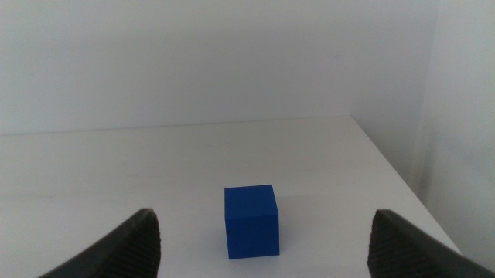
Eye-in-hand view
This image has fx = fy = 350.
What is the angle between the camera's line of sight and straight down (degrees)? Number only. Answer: 66
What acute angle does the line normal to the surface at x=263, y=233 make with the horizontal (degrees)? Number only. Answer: 3
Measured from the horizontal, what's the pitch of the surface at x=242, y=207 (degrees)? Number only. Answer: 1
